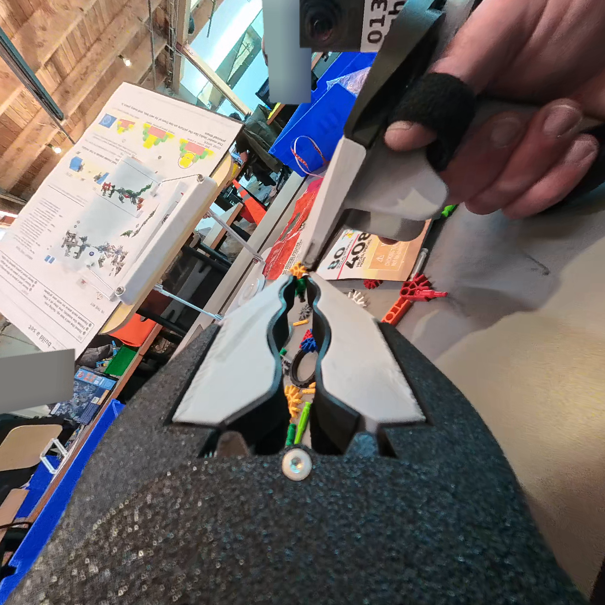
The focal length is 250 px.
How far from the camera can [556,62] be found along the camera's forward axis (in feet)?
0.35

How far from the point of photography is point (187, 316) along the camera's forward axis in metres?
1.51

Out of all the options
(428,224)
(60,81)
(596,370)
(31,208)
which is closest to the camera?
(596,370)

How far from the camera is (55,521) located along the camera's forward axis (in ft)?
1.15

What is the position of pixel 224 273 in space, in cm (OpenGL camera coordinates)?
(-46.8, 17.6, -151.8)

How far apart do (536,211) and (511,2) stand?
0.09 meters

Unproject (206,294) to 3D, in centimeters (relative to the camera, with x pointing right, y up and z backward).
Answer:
(-57.6, 4.6, -152.8)

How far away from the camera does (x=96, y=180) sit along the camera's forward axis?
417 millimetres

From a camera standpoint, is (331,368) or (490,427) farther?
(490,427)

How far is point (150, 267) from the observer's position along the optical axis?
0.35 meters

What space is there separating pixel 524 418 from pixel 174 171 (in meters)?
0.48

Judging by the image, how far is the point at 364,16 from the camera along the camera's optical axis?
0.500ft

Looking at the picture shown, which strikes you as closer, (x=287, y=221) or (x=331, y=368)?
(x=331, y=368)

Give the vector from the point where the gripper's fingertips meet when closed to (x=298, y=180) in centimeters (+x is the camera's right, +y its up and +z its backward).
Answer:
(-1.1, 31.0, -52.7)

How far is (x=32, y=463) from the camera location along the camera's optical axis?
1628 millimetres

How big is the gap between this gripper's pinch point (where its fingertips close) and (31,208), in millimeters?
554

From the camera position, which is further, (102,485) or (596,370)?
(596,370)

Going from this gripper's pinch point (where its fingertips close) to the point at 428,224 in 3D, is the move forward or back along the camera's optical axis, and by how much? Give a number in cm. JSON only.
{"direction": "forward", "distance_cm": 6.2}

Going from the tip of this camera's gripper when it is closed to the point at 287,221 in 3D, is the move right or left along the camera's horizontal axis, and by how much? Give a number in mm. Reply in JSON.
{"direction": "left", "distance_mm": 34}

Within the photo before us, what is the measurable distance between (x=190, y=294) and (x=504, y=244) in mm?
1537

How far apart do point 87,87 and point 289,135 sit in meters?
5.95

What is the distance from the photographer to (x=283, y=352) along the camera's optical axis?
0.964 feet

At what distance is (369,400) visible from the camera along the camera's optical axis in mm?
68

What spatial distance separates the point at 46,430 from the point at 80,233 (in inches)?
78.35

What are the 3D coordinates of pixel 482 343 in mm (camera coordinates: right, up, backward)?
(105, -24, -149)

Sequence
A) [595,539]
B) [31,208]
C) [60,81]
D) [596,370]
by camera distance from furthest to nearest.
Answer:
1. [60,81]
2. [31,208]
3. [596,370]
4. [595,539]

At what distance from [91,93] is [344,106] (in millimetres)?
6741
